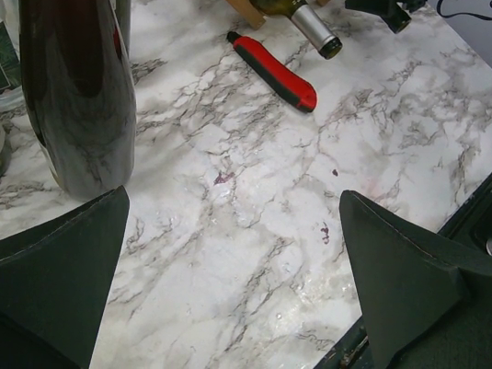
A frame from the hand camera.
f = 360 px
Which way the wine bottle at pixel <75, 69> moves to reach the light wooden wine rack at pixel <237, 0>, left or right in the image: right.
In image terms, the vertical direction the light wooden wine rack at pixel <237, 0> must move to reach the wine bottle is down.
Against the light wooden wine rack at pixel <237, 0>, in depth from the camera, the wine bottle is closer.
